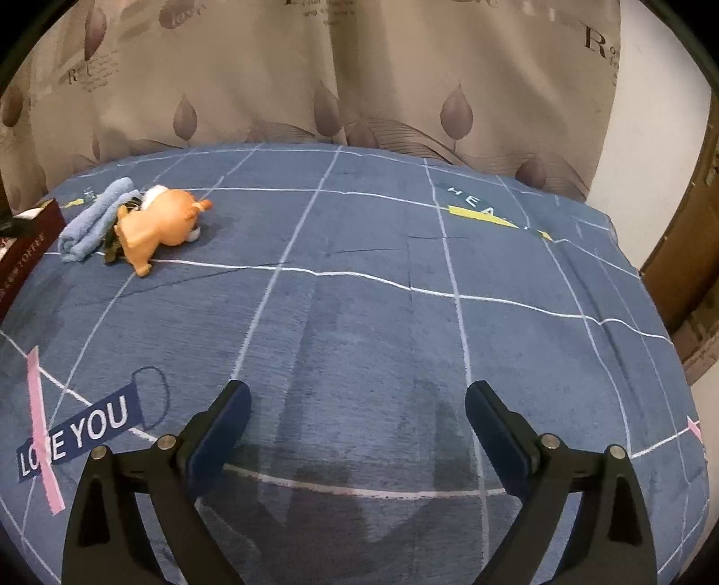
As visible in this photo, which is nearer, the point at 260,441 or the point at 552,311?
the point at 260,441

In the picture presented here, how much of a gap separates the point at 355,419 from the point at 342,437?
0.01m

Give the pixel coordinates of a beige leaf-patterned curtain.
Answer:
[314, 67]

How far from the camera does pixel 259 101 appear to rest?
31.4cm

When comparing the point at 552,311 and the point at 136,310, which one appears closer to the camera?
the point at 136,310

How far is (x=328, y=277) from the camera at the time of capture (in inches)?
6.89

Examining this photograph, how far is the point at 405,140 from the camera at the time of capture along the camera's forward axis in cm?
35.5

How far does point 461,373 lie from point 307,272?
0.11 m

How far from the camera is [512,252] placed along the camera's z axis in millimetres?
222

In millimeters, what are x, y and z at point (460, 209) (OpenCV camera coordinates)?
(107, -101, 263)

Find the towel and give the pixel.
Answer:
(94,220)

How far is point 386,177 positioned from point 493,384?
9.81 inches

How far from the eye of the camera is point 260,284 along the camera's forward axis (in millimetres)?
166

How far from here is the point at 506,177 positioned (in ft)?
1.20

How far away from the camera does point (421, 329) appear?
0.508 ft

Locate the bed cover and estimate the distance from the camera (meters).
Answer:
(360, 315), 0.157 meters

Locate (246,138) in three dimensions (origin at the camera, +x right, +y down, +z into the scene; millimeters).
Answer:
(-181, -270, 361)

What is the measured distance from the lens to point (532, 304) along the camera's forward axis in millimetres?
179

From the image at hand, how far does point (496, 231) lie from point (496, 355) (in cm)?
15.2

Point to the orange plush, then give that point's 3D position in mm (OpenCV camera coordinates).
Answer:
(159,225), at (-143, -57, 155)

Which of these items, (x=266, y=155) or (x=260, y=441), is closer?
(x=260, y=441)
